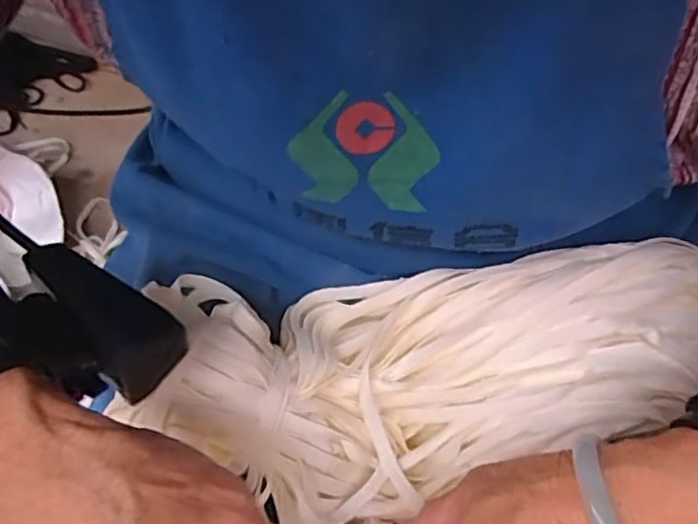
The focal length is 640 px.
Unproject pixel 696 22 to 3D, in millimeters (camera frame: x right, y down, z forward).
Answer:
(122, -84, 213)

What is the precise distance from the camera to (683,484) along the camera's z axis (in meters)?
0.225

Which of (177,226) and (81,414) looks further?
(177,226)

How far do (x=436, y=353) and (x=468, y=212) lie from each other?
3.24 inches

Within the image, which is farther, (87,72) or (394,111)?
(87,72)

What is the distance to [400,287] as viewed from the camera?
345mm

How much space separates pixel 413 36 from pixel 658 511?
190 millimetres

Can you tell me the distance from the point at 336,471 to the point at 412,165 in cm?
16.2

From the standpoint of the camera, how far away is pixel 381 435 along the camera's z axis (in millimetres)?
338

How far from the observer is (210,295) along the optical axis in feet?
1.139

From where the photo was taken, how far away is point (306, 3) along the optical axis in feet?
0.730

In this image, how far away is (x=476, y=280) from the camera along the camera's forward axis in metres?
0.336

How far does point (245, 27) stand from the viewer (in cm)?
23.5

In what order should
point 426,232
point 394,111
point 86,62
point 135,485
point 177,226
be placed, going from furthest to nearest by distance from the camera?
point 86,62 > point 177,226 > point 426,232 > point 394,111 > point 135,485

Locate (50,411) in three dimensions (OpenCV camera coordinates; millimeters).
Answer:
(-88, 43, 197)

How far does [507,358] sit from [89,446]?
207 millimetres

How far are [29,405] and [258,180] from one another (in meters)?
0.157

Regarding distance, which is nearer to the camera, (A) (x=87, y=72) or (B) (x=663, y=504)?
(B) (x=663, y=504)

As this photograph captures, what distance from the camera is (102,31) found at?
0.963ft

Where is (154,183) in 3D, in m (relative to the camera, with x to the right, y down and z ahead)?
(-0.123, -0.051, 0.408)

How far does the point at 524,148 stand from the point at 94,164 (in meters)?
0.785

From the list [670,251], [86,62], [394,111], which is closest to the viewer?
[394,111]

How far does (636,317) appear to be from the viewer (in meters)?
0.317
